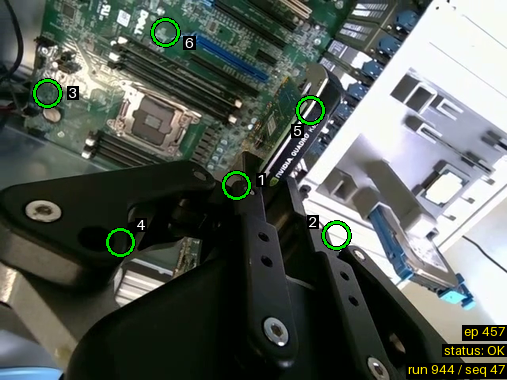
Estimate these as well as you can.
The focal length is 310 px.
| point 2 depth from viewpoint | 0.533 metres. |
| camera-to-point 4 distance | 0.069 metres. |
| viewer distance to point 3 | 0.376 metres. |
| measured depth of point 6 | 0.345 metres. |
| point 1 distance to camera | 0.118 metres. |
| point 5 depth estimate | 0.126 metres. |
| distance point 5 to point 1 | 0.043 metres. |
